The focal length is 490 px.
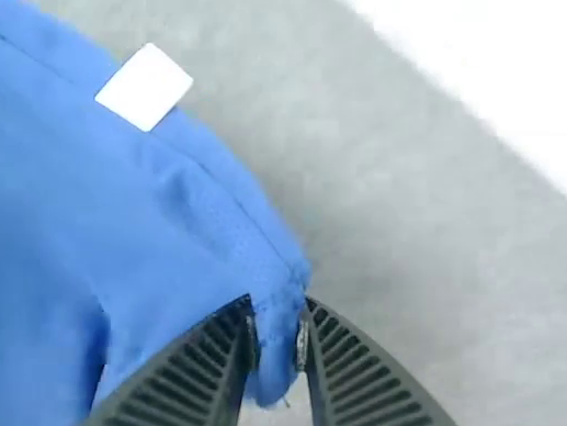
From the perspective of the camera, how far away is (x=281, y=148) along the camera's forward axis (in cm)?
39.5

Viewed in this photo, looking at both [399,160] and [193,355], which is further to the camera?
[399,160]

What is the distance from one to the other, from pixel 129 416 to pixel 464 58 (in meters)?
0.445

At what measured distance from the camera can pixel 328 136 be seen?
412 mm

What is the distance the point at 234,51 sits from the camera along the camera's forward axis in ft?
1.321

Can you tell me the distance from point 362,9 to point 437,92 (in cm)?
10.2

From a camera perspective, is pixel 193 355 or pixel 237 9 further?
pixel 237 9

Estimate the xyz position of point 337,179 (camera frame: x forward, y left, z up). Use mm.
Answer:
(405, -44, 28)

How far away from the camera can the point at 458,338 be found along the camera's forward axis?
40.4 cm

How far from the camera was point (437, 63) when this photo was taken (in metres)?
0.459

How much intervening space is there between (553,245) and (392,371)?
43.4 centimetres

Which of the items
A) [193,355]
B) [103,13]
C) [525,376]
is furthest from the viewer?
[525,376]

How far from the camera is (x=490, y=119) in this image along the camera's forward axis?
1.538 ft

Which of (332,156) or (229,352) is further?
(332,156)

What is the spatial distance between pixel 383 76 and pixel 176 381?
1.300 ft

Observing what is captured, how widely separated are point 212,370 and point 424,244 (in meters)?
0.343

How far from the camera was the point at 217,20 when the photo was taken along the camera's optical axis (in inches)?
15.92

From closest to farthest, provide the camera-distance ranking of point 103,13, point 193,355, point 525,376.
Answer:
point 193,355, point 103,13, point 525,376

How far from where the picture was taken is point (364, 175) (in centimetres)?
41.4

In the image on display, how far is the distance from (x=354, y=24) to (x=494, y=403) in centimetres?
34.9

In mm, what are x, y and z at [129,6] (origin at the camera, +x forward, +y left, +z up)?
(383, 114, 155)

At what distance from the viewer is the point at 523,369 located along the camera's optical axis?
416 millimetres

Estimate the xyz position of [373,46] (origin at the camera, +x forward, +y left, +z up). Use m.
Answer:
(0.448, -0.082, 0.151)
